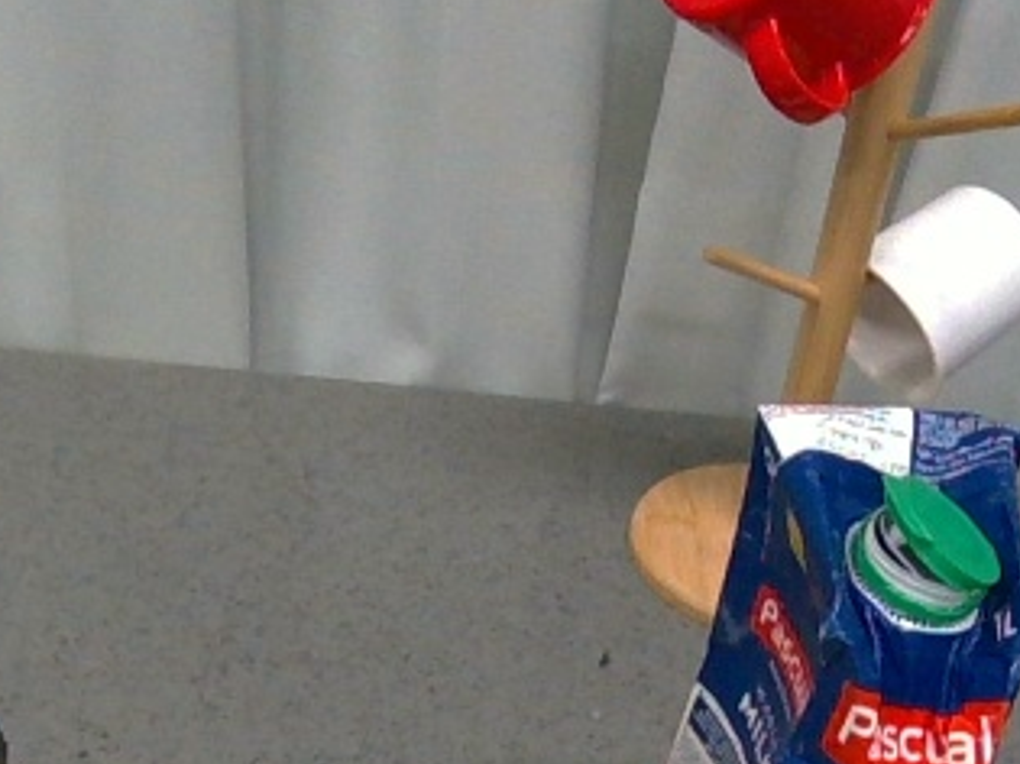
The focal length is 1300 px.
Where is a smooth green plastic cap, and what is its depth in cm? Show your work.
Pixel: (953, 548)
Edge pixels: (890, 477), (985, 587)
Size in the image = √((985 - 890)² + (587 - 477)²) = 145 px
Physical size ≈ 3.2 cm
Depth = focal length · physical size / size in the image = 1300 · 3.2 / 145 = 28.7 cm
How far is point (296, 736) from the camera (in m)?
0.492
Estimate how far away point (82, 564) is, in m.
0.574
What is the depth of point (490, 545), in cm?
60.5
